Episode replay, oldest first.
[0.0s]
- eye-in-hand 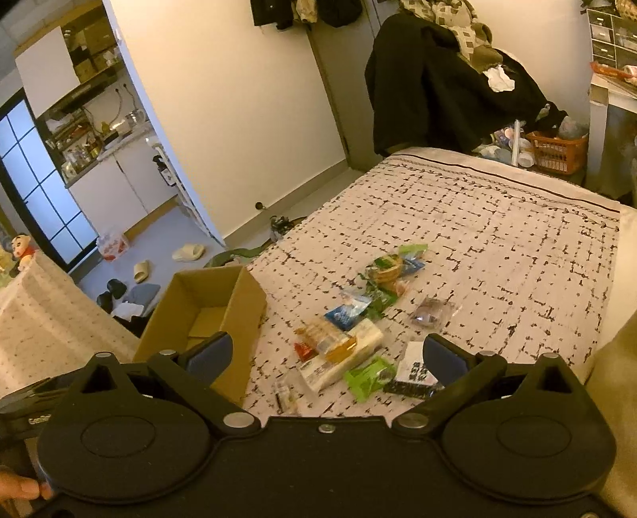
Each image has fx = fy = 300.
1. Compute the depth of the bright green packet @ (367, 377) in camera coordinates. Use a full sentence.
Measured from the camera, the bright green packet @ (367, 377) is 31.5 cm away.
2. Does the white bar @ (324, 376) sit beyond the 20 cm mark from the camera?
yes
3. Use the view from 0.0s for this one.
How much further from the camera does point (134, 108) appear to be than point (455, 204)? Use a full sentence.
From the camera, point (134, 108) is more distant than point (455, 204) by 157.7 cm.
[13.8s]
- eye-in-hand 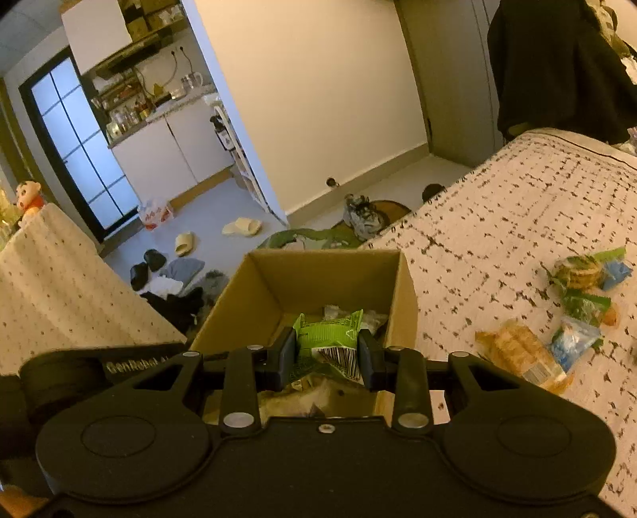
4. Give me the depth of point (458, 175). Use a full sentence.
The distance from the camera to point (458, 175) is 129.9 cm.
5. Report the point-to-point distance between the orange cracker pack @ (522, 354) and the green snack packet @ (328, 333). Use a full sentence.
The distance of the orange cracker pack @ (522, 354) from the green snack packet @ (328, 333) is about 16.2 cm.
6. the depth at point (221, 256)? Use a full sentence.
The camera's distance to point (221, 256) comes out to 137.0 cm.
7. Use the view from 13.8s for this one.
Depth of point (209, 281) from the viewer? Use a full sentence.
Along the camera's viewing axis, point (209, 281) is 122.8 cm out.
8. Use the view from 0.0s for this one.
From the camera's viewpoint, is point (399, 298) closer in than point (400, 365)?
no
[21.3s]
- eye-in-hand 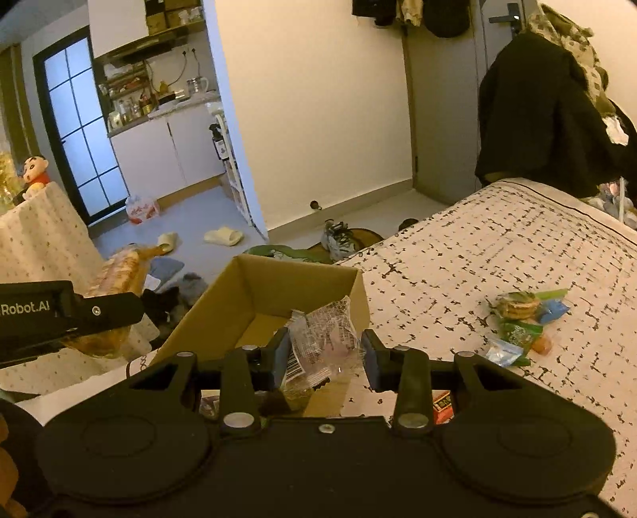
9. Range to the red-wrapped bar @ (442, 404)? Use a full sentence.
From the lens, the red-wrapped bar @ (442, 404) is about 23.2 cm away.
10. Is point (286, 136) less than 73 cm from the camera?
no
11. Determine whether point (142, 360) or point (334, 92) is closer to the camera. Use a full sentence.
When point (142, 360) and point (334, 92) are compared by distance to the camera, the closer is point (142, 360).
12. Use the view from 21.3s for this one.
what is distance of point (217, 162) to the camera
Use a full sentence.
Point (217, 162) appears at a camera distance of 221.0 cm.
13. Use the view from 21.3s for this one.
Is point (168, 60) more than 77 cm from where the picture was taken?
yes
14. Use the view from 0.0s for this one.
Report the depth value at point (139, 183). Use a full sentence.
Looking through the camera, point (139, 183) is about 206.4 cm away.
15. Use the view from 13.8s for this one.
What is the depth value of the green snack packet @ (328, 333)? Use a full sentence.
From the lens, the green snack packet @ (328, 333) is about 13.0 cm away.
